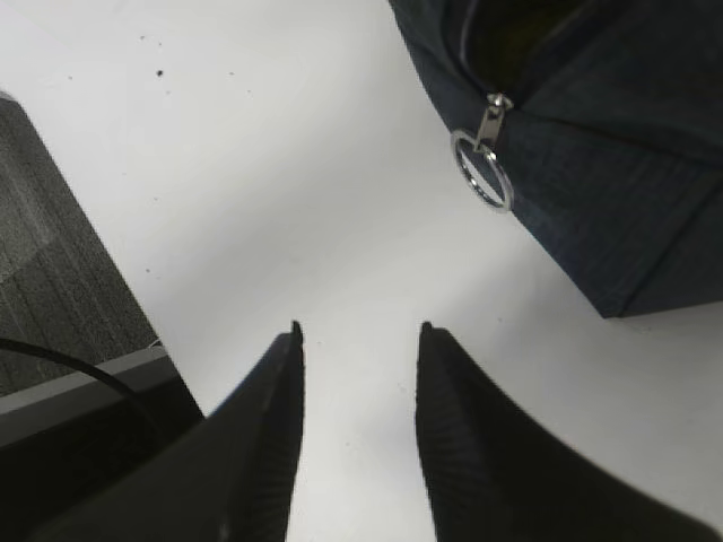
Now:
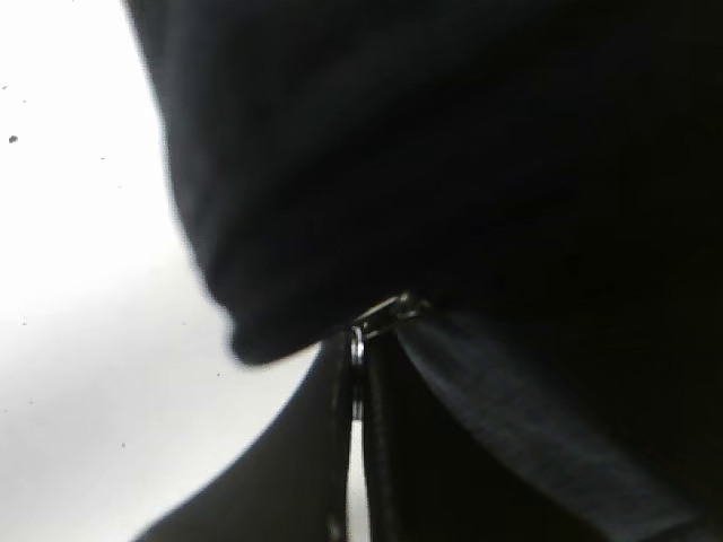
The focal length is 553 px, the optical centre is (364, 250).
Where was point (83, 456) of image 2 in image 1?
[266, 286]
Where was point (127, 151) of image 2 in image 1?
[242, 71]
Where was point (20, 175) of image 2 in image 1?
[166, 104]
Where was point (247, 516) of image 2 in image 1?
on the gripper
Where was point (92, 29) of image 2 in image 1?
out of view
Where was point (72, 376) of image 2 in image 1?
[245, 237]
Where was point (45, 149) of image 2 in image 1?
[180, 81]
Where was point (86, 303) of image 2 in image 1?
[240, 187]
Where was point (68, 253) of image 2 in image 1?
[217, 154]
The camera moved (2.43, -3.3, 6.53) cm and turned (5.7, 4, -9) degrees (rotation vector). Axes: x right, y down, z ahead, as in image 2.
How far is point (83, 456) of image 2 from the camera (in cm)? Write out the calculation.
In image 1: (266, 286)
Lens distortion: small
Corrected for the turn = (266, 286) rotated by (-5.7, -4, 9) degrees = (216, 323)
Parallax in x = 216 - 83 = 133 px
Pixels from centre = 216 - 364 = -148 px
Depth = (focal length · move right - pixels from centre · move ahead) / parallax = (553 · 2.43 - (-148) · 6.53) / 133 = (1343.79 - (-966.44)) / 133 = 2310.23 / 133 = 17.4 cm
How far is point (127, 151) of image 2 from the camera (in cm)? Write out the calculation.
In image 1: (242, 71)
Lens distortion: small
Corrected for the turn = (242, 71) rotated by (-5.7, -4, 9) degrees = (230, 108)
Parallax in x = 230 - 127 = 103 px
Pixels from centre = 230 - 364 = -134 px
Depth = (focal length · move right - pixels from centre · move ahead) / parallax = (553 · 2.43 - (-134) · 6.53) / 103 = (1343.79 - (-875.02)) / 103 = 2218.81 / 103 = 21.5 cm
